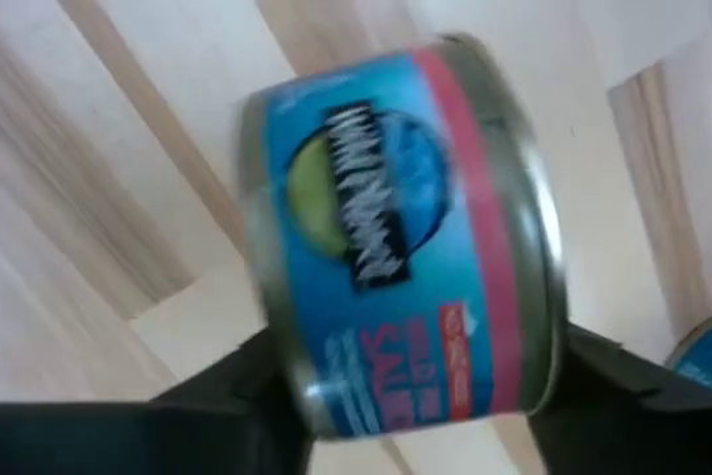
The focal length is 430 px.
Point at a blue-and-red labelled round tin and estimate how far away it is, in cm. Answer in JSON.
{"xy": [401, 223], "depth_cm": 6.1}
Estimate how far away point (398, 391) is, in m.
0.066
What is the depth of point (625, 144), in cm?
14.5
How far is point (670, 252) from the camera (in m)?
0.163
